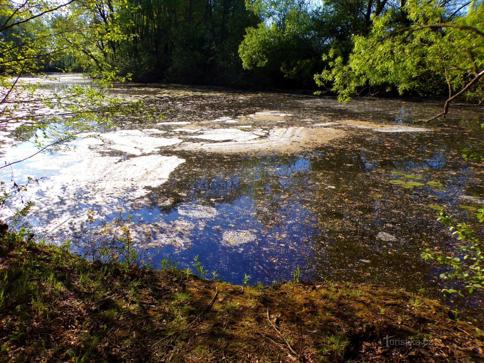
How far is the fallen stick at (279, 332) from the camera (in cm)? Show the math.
Endpoints: (266, 309), (295, 354)
Actual size ~ 33.0 cm
Size in pixels = sqrt((295 - 266)**2 + (354 - 309)**2) = 54 px
Focal length ~ 310 px
Depth = focal length * actual size / size in pixels = 310 * 33.0 / 54 = 189.4 cm
